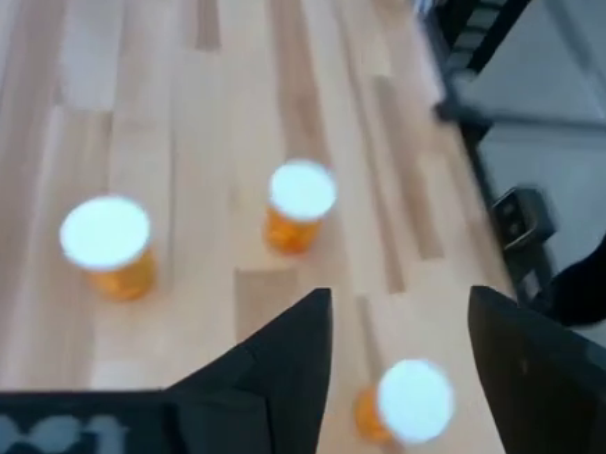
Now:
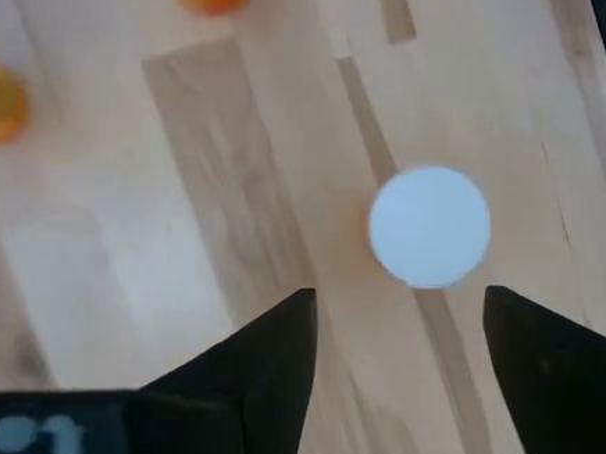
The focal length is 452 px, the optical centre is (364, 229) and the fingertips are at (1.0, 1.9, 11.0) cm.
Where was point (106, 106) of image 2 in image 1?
[202, 292]
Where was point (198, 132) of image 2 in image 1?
[257, 321]
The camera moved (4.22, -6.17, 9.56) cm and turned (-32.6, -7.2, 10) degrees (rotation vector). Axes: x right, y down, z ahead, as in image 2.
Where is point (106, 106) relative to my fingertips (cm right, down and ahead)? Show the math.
Match in image 1: (202, 292)
Lens distortion: small
Corrected for the turn = (202, 292) rotated by (32.6, 7.2, -10) degrees = (246, 50)
Disparity in x = 246 - 106 = 140 px
Pixels from centre = 246 - 364 = -118 px
Depth = (focal length * move right - pixels from centre * move ahead) / disparity = (452 * 4.22 - (-118) * 9.56) / 140 = (1907.44 - (-1128.08)) / 140 = 3035.52 / 140 = 21.7 cm
Right of the camera = (x - centre x) * depth / focal length = (106 - 364) * 21.7 / 452 = -12.4 cm
Down from the camera = (y - centre y) * depth / focal length = (106 - 229) * 21.7 / 452 = -5.9 cm
Offset = (right, down, depth) - fingertips = (-12.4, -5.9, 21.7) - (1.0, 1.9, 11.0) = (-13.4, -7.8, 10.7) cm
Would closing now pinch that exact spot? no
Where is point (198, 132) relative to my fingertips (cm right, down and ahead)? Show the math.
Match in image 1: (257, 321)
Lens distortion: small
Corrected for the turn = (257, 321) rotated by (32.6, 7.2, -10) degrees = (308, 70)
Disparity in x = 308 - 198 = 110 px
Pixels from centre = 308 - 364 = -56 px
Depth = (focal length * move right - pixels from centre * move ahead) / disparity = (452 * 4.22 - (-56) * 9.56) / 110 = (1907.44 - (-535.36)) / 110 = 2442.8 / 110 = 22.2 cm
Right of the camera = (x - centre x) * depth / focal length = (198 - 364) * 22.2 / 452 = -8.2 cm
Down from the camera = (y - centre y) * depth / focal length = (132 - 229) * 22.2 / 452 = -4.8 cm
Offset = (right, down, depth) - fingertips = (-8.2, -4.8, 22.2) - (1.0, 1.9, 11.0) = (-9.2, -6.7, 11.2) cm
Would closing now pinch that exact spot? no
